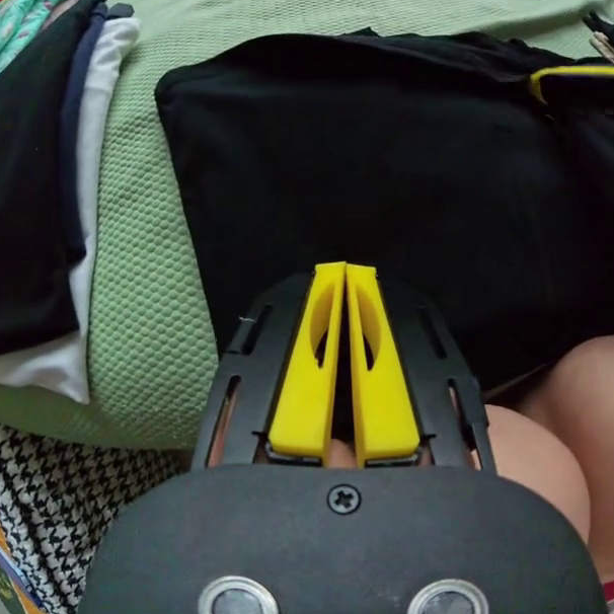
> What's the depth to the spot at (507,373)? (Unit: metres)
0.192 metres.
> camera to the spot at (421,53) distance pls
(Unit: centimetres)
17.9 centimetres.
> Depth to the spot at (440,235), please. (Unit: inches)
7.2 inches.
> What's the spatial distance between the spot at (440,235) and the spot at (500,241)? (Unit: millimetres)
48 millimetres.
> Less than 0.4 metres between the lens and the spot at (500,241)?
Yes.
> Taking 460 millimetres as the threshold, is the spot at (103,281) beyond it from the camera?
No.
